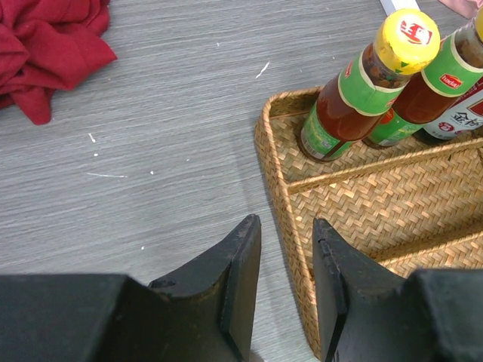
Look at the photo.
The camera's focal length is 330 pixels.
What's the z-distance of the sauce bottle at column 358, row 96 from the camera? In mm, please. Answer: 210
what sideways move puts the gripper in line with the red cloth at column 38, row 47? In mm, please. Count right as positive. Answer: -216
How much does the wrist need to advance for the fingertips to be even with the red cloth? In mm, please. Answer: 188
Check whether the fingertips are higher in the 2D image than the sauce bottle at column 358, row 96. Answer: no
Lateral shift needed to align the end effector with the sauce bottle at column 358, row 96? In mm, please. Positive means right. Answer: 46
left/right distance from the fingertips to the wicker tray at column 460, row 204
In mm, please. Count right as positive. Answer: 195
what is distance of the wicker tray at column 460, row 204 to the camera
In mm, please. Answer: 366
